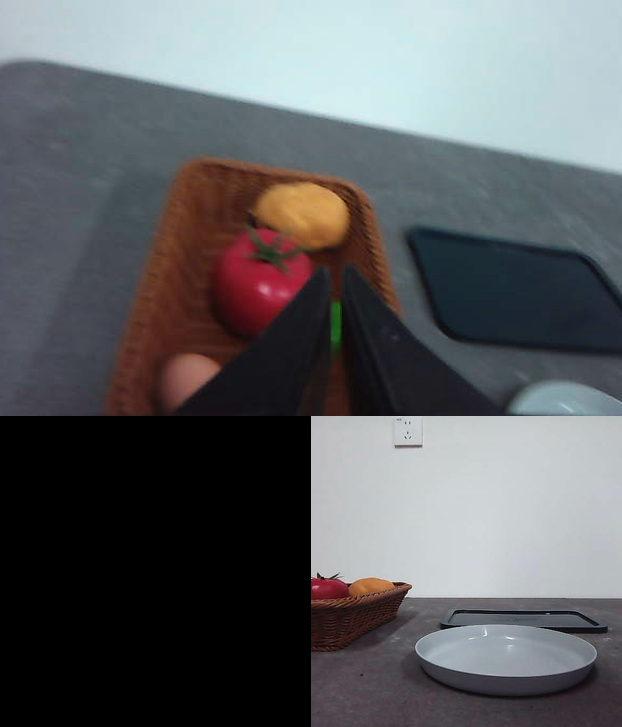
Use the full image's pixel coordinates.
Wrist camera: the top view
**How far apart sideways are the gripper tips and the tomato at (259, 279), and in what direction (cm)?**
left: 5.8 cm

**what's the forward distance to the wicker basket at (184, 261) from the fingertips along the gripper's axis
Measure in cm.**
approx. 25.1 cm

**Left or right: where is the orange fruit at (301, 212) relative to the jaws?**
left

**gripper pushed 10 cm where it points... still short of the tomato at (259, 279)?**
yep

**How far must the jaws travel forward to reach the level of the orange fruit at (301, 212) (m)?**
approx. 0.306 m

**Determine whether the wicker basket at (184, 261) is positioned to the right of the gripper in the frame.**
nope

